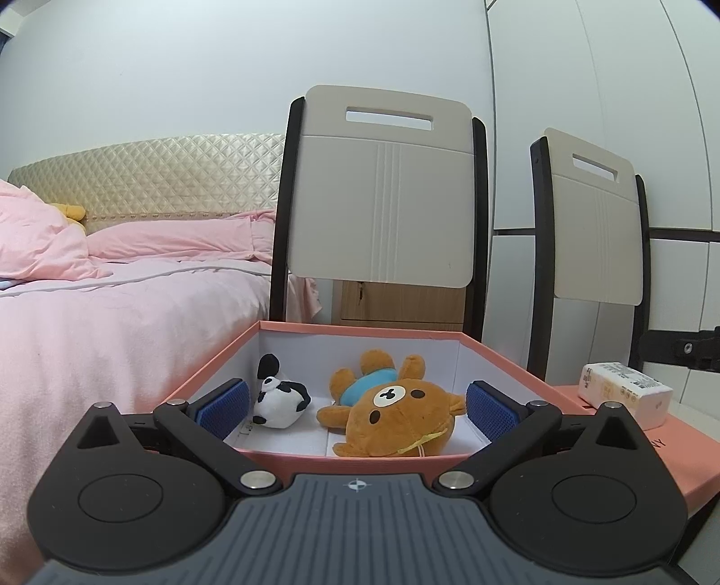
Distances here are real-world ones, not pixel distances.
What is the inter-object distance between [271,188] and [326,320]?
0.551m

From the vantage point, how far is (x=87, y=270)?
0.478 metres

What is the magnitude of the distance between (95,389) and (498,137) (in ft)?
5.420

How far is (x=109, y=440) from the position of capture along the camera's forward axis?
0.241ft

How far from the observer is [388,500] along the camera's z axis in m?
0.055

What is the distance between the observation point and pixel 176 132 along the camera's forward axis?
1.199 meters

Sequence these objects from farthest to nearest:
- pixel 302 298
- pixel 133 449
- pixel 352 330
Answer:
1. pixel 302 298
2. pixel 352 330
3. pixel 133 449

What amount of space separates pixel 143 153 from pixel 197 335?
130.2 centimetres

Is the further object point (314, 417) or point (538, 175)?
point (538, 175)

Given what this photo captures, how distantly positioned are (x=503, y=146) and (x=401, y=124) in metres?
1.047

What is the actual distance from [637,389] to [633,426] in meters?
0.377

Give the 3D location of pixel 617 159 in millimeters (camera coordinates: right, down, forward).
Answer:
(594, -325, 546)

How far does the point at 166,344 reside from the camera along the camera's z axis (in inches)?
9.38

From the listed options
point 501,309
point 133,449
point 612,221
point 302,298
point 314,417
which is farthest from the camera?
point 501,309

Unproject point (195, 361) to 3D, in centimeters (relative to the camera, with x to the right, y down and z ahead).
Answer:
(-14.0, 5.1, 26.4)

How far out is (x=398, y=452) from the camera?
0.935 feet

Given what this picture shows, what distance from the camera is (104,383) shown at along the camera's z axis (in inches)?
6.16

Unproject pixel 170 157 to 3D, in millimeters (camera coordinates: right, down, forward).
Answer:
(-768, -594, 1138)

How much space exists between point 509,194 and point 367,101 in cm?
100.3

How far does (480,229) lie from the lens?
0.523m

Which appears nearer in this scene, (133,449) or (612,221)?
(133,449)

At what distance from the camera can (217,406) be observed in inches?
4.31
